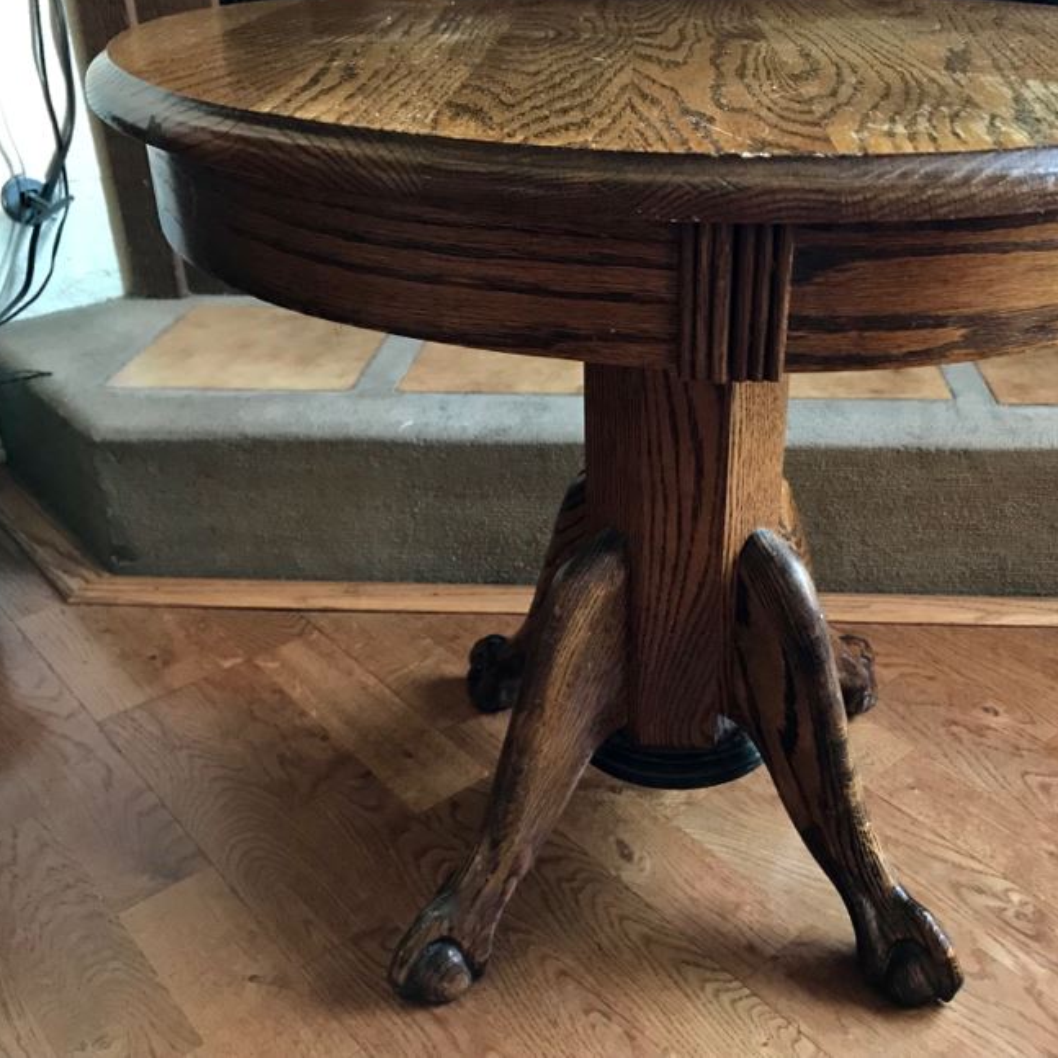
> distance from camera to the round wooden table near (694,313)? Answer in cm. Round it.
around 97 centimetres
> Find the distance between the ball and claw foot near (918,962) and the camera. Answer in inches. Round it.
around 49 inches
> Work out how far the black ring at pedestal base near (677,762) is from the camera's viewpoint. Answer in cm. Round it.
around 142 centimetres
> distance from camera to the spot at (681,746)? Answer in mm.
around 1401 millimetres
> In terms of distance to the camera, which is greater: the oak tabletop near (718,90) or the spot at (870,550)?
the spot at (870,550)
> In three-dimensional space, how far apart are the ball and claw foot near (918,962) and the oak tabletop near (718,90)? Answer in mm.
around 576 millimetres
